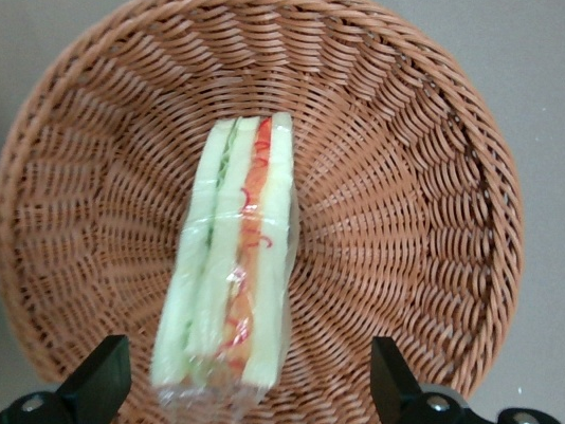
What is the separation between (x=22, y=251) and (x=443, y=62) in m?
0.254

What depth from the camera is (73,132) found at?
0.238m

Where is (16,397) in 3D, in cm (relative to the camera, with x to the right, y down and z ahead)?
(-19.9, 13.8, 30.6)

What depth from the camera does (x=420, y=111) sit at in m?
0.227

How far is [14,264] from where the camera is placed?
23.3cm

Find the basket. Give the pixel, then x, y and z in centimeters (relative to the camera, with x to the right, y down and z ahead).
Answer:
(79, 142), at (-12.2, -4.2, 24.5)

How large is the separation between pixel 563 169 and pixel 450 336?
133mm

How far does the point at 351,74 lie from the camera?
0.782 ft

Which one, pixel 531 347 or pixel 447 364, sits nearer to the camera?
pixel 447 364

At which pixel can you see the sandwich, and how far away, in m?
(229, 257), 0.178 m

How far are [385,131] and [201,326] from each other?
0.541ft

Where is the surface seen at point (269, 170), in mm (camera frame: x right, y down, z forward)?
(-7, -21, 206)

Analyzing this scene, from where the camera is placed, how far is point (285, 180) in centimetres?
20.6

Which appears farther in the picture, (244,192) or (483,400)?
(483,400)

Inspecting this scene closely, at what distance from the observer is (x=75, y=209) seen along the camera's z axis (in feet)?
0.850

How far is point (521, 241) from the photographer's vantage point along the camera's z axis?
21.6cm

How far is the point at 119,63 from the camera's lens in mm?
225

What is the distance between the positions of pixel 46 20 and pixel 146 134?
0.326ft

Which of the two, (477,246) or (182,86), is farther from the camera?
(182,86)
